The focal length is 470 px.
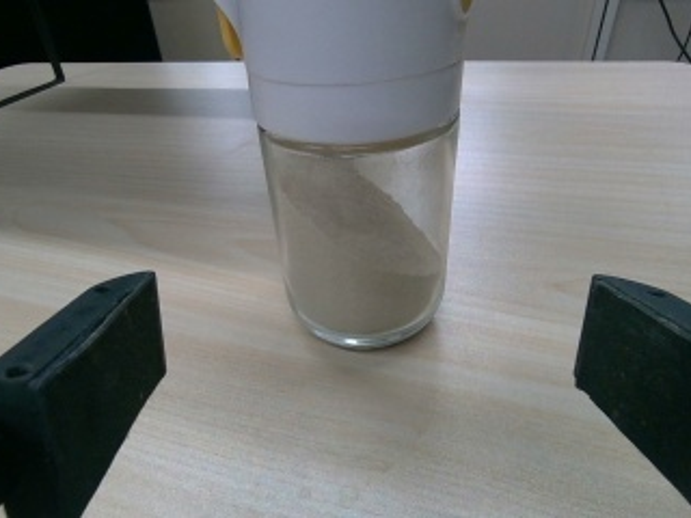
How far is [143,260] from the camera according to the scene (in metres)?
0.249

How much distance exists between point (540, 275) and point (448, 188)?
91mm

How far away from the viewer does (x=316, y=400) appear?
0.171 meters

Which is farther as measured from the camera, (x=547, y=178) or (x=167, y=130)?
(x=167, y=130)

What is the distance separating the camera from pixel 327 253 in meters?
0.160

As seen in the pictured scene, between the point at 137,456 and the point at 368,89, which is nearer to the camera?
the point at 368,89

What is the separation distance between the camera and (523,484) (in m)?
0.144

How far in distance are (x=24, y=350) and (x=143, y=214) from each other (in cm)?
24.4

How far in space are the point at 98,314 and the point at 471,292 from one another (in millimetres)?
173

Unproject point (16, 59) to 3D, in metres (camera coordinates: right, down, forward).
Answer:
(-0.759, -0.461, 1.040)

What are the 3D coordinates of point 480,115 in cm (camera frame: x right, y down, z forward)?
(11.3, -12.1, 40.0)

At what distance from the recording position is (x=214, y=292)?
22.4 centimetres

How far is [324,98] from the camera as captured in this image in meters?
0.127

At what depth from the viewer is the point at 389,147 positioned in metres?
0.136

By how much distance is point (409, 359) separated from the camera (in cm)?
18.5

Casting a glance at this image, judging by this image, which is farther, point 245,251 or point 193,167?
point 193,167

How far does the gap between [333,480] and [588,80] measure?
467mm

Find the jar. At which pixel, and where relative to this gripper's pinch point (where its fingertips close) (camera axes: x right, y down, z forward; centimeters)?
(359, 184), offset (0.1, -2.9, 3.0)
